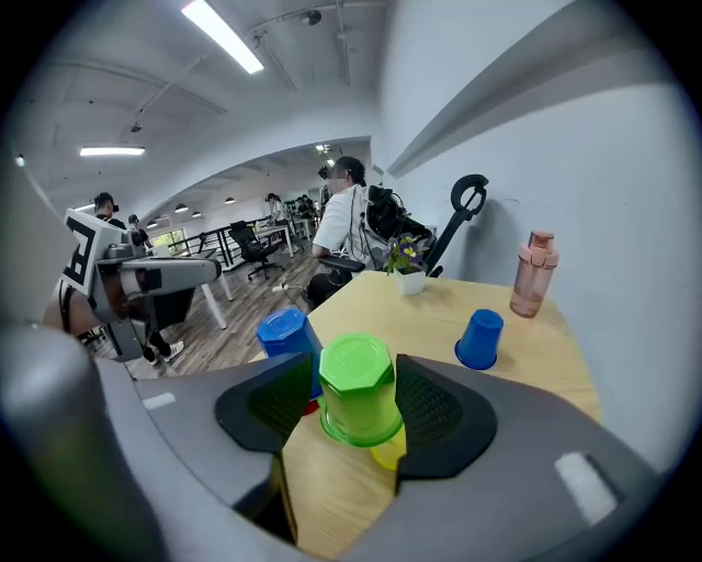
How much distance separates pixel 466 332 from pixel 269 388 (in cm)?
26.8

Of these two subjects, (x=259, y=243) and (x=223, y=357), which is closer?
(x=223, y=357)

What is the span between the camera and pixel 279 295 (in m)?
2.025

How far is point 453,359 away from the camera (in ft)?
0.742

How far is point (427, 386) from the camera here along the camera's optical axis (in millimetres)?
63

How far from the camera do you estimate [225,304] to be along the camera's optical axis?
1.900 meters

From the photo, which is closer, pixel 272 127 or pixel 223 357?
pixel 223 357

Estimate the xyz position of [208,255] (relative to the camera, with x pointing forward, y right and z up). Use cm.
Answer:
(147.0, -157.6, 20.6)

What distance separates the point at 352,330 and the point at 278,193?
5.235m

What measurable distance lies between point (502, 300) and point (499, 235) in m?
0.502

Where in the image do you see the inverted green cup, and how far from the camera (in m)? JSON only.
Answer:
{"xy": [357, 390], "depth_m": 0.080}

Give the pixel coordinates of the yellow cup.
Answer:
(389, 451)

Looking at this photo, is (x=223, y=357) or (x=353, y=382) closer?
(x=353, y=382)

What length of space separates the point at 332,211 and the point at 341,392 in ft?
2.559

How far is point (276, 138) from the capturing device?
2241 millimetres

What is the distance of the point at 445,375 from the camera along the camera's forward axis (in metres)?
0.060

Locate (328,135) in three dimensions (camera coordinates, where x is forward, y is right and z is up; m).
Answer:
(2.247, -0.395, 2.297)

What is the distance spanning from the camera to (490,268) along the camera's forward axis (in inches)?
27.66

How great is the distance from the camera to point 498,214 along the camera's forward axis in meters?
0.600
